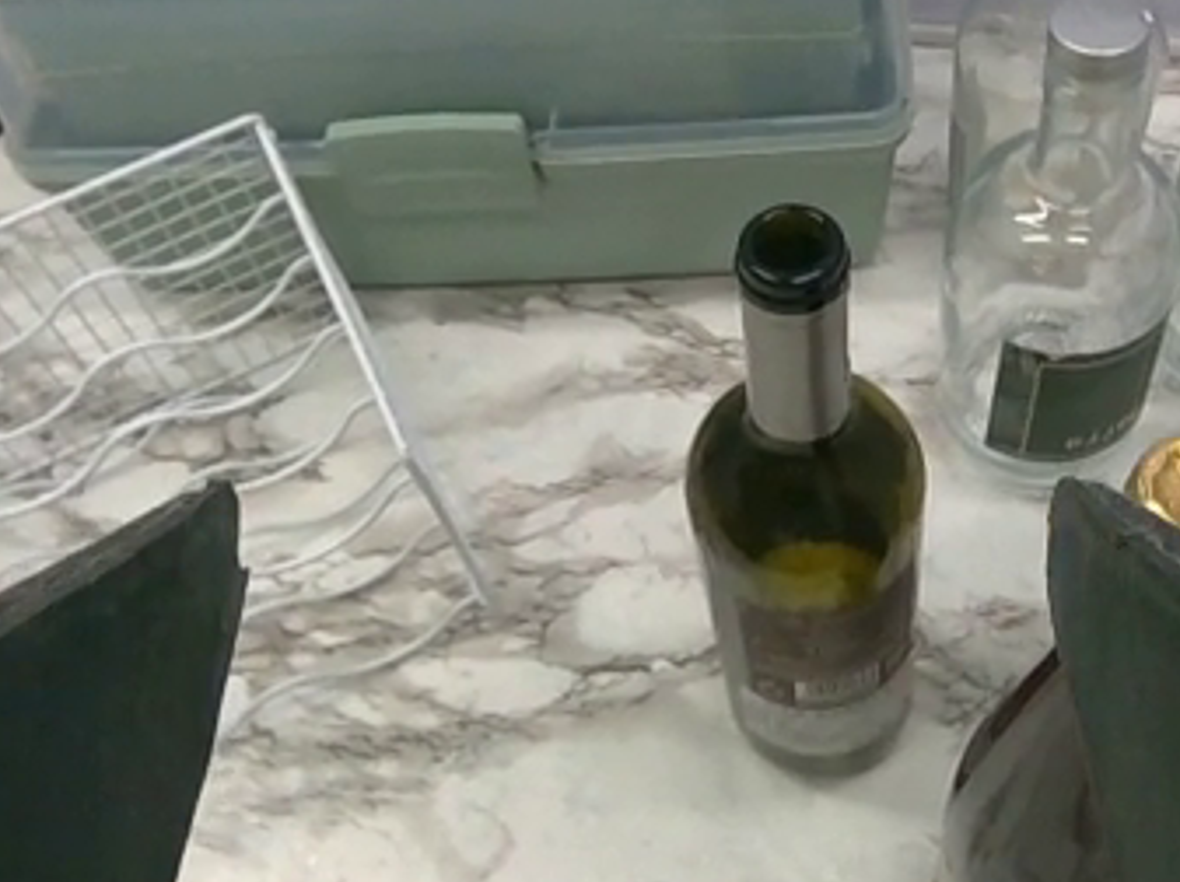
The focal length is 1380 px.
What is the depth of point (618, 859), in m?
0.538
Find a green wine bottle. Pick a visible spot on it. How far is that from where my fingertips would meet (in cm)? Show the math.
Where the fingertips would meet: at (639, 515), depth: about 14.9 cm
Green wine bottle: at (803, 537), depth: about 40.3 cm
Ahead = object depth - fingertip depth = 40.3 - 14.9 = 25.4 cm
Right of the fingertips: about 3.8 cm
Down from the fingertips: about 4.0 cm
Straight-line distance = sqrt(ahead^2 + right^2 + down^2) = sqrt(25.4^2 + 3.8^2 + 4.0^2) = 26.0 cm
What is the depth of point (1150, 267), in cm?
51.1
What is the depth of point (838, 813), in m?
0.540
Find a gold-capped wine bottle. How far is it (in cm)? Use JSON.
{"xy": [1052, 834], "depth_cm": 35.8}
